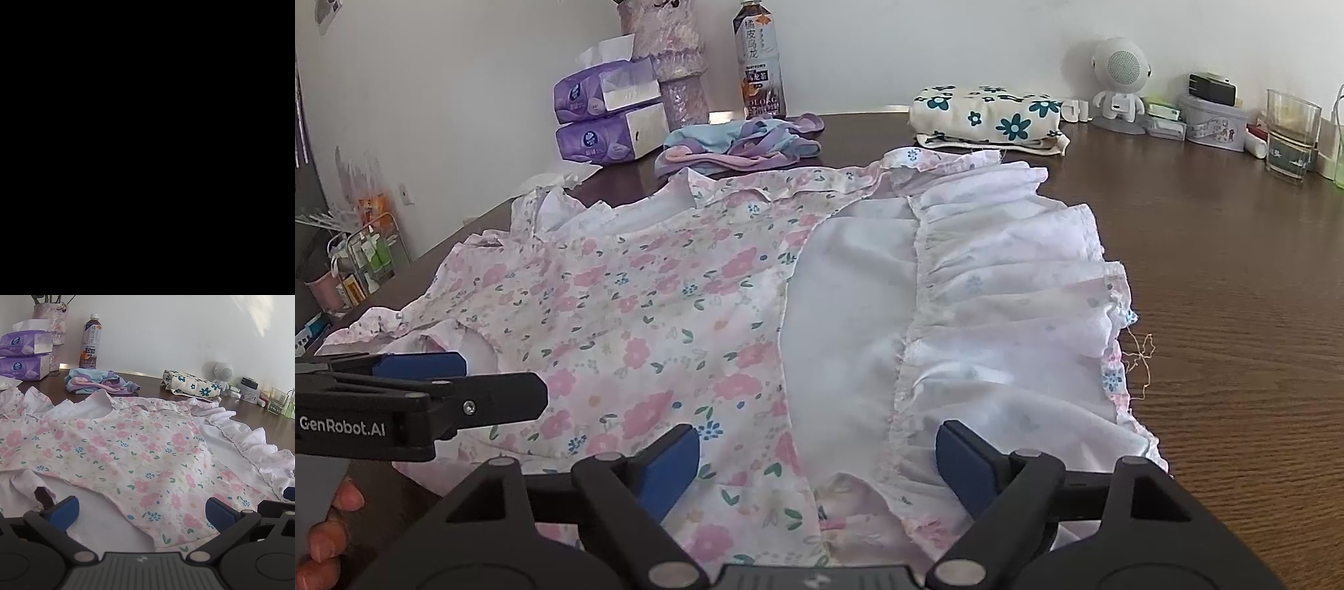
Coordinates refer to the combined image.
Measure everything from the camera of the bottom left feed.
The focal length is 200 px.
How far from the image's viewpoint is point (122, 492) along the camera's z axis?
0.578 ft

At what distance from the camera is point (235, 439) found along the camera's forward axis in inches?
12.58

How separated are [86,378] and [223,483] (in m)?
0.356

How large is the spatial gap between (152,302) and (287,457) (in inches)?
26.26

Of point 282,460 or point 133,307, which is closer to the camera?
point 282,460

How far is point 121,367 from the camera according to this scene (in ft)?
2.327

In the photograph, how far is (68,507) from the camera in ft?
0.382

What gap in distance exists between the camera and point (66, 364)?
25.87 inches

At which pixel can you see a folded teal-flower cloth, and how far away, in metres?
(192,385), 0.544 metres

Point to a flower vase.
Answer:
(51, 330)

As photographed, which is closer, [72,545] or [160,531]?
[72,545]

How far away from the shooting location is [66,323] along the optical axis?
0.536 metres

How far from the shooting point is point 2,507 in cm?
12.0

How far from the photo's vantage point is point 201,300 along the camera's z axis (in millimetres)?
607

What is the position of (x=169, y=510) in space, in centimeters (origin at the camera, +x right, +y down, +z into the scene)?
(2.0, 5.8, 16.0)

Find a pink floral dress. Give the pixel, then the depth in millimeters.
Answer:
[116,451], 232 millimeters

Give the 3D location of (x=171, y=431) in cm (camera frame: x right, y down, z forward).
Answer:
(3.6, -1.7, 29.5)

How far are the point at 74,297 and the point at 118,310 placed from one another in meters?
0.172

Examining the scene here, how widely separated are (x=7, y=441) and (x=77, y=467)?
107mm

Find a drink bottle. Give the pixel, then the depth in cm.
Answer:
(90, 342), 57.8 cm

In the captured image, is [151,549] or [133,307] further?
[133,307]
